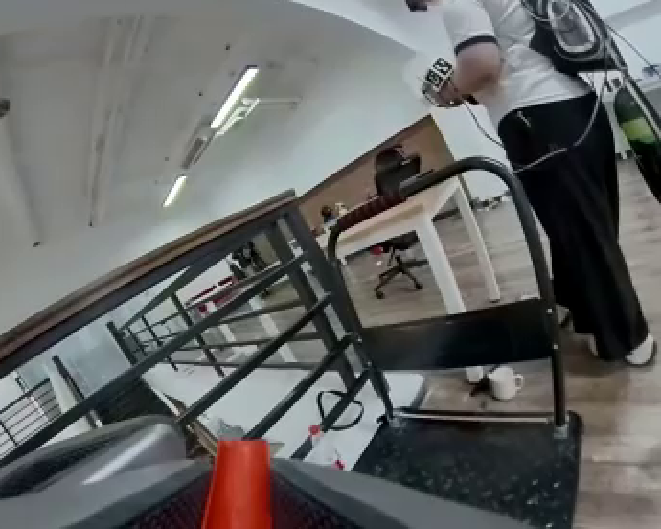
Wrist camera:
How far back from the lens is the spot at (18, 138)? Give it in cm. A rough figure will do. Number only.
195
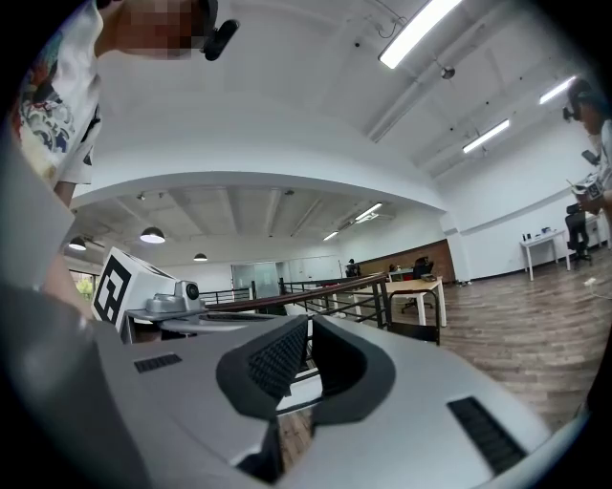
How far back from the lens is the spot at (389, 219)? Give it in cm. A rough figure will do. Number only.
495
